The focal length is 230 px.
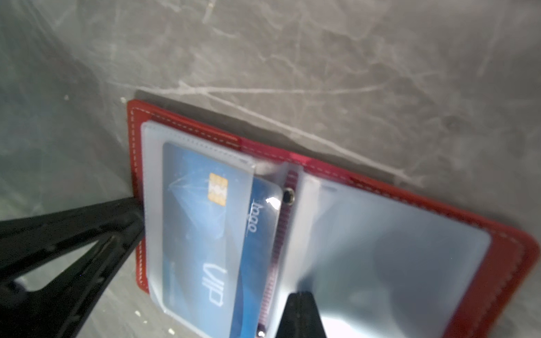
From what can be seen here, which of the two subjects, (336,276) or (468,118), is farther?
(336,276)

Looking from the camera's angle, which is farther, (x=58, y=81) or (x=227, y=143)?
(x=58, y=81)

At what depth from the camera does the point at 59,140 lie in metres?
0.145

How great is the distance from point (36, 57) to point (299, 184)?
147mm

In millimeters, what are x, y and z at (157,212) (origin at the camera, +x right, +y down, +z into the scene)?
(-52, 19, 115)

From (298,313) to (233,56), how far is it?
86 millimetres

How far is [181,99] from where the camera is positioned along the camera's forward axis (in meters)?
0.101

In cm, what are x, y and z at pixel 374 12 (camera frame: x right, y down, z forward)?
(3.0, -4.2, 6.4)

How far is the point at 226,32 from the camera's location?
0.085m

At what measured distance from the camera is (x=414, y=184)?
0.071 m

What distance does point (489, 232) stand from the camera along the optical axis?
6.2 centimetres

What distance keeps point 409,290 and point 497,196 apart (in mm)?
40

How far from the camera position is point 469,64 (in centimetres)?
5.7

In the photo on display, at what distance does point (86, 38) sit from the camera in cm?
11.4

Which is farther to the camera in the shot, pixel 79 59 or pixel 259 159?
pixel 79 59

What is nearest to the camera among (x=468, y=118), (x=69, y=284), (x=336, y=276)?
(x=468, y=118)

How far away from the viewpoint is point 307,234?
0.085 meters

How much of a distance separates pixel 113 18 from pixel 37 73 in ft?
0.209

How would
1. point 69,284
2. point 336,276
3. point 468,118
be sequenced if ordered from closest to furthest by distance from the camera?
point 468,118 → point 336,276 → point 69,284

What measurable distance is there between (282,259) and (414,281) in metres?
0.048

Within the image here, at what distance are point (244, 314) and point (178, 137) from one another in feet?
0.262

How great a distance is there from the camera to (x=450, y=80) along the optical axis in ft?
0.197

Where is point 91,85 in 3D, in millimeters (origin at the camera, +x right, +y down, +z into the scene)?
(-83, -37, 121)
